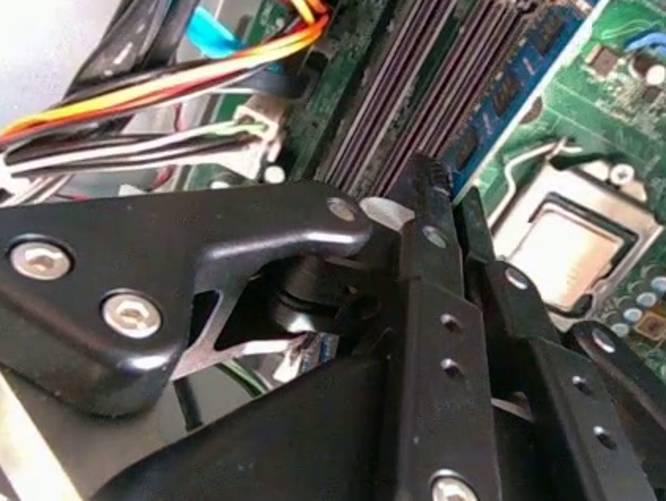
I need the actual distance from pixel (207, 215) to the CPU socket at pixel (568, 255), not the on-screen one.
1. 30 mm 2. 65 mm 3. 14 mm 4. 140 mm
4. 140 mm

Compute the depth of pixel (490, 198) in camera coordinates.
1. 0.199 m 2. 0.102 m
1. 0.199 m

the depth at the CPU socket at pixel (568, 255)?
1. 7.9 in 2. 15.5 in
1. 7.9 in

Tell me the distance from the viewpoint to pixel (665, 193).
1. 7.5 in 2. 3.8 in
1. 7.5 in

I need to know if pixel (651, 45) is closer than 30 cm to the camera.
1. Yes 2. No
1. Yes

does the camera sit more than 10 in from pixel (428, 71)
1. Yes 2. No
2. No

